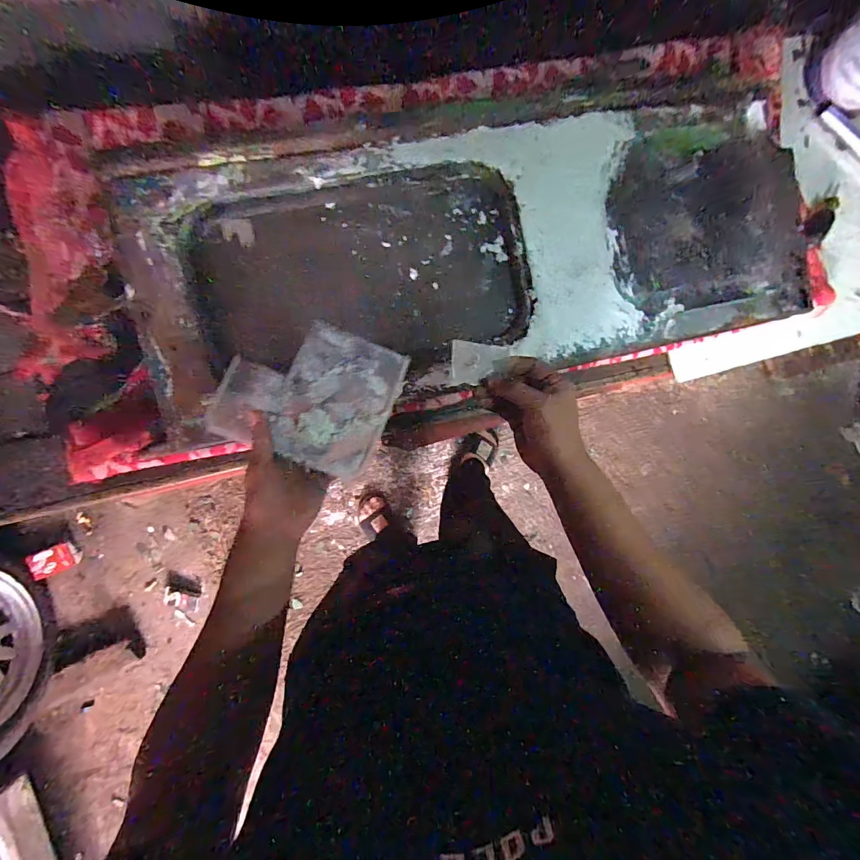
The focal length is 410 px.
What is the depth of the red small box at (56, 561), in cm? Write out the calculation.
Opposite edges: (29, 572), (81, 552)
Real span ≈ 17.1 cm
Apparent span = √((81 − 29)² + (572 − 552)²) = 56 px
Distance from the camera = focal length × real span / apparent span = 410 × 17.1 / 56 = 125.2 cm
